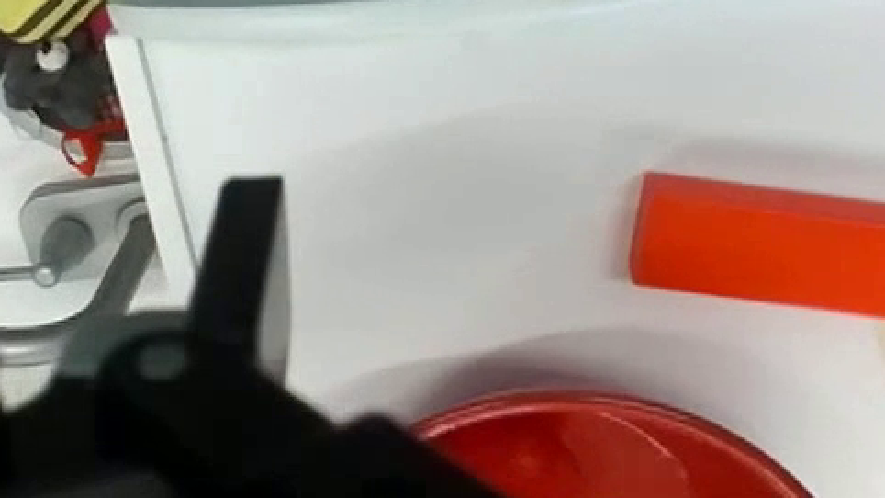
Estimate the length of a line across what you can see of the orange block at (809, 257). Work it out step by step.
Real size ~ 3.1 cm
Edge pixels: (803, 305), (817, 196)
Size in pixels = sqrt((817 - 803)**2 + (305 - 196)**2) = 110 px
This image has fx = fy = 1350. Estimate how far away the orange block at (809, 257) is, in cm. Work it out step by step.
Depth = focal length * real size / size in pixels = 1350 * 3.1 / 110 = 38.0 cm
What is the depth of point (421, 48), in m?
0.365
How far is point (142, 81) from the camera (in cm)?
36.8
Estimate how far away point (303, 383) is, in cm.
39.6
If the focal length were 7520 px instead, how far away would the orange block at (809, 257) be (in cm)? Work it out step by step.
Depth = focal length * real size / size in pixels = 7520 * 3.1 / 110 = 211.9 cm
